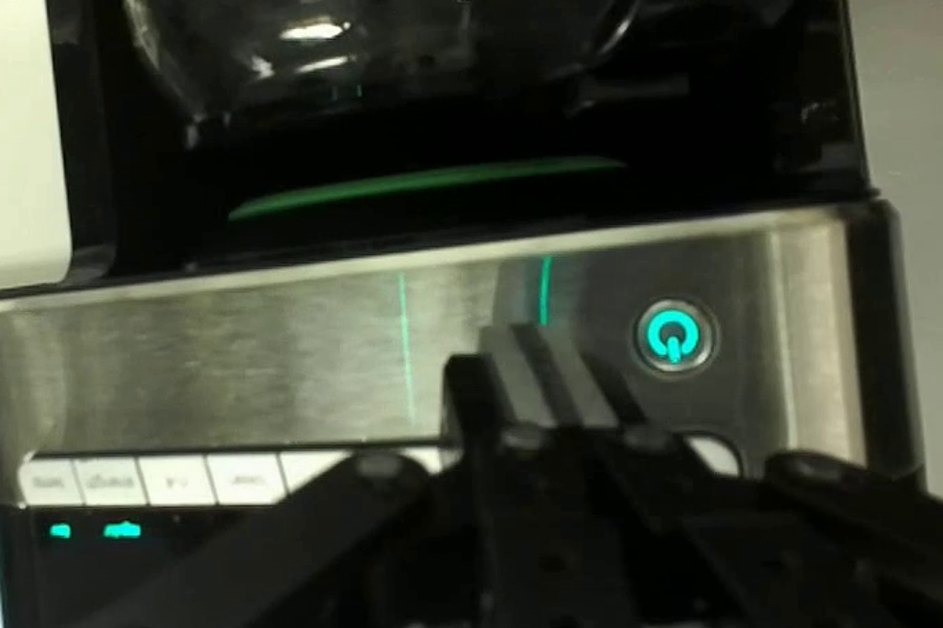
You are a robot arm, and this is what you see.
Give your best guess for how wide the glowing power button is. Answer in centimeters. Reply in plain English.
Roughly 1.2 centimeters.
Tell me the distance from the viewpoint to the glowing power button. Answer in centimeters. Reply in plain English.
Approximately 16.4 centimeters.
What's the distance from my viewpoint to the drip coffee maker, in centimeters? Reply in plain English.
Roughly 19.3 centimeters.
What's the as-the-crow-flies distance from the drip coffee maker near (300, 355) to the glowing power button near (673, 338), in centimeters? Reply in plain English.
Straight line: 6.8 centimeters.
